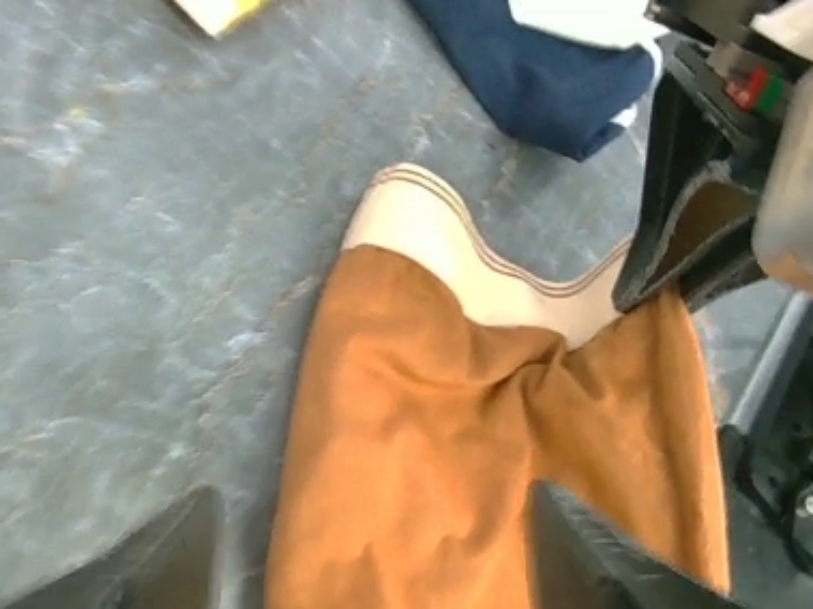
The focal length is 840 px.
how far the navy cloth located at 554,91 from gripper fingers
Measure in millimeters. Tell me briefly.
From the fingertips, the distance to the navy cloth located at 554,91 comes to 263 mm.

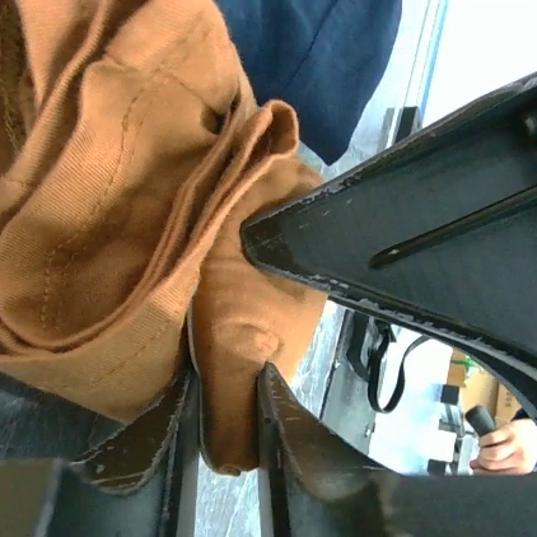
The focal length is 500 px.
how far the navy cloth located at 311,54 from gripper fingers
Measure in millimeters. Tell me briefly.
From the fingertips, the distance to the navy cloth located at 311,54 comes to 105 mm.

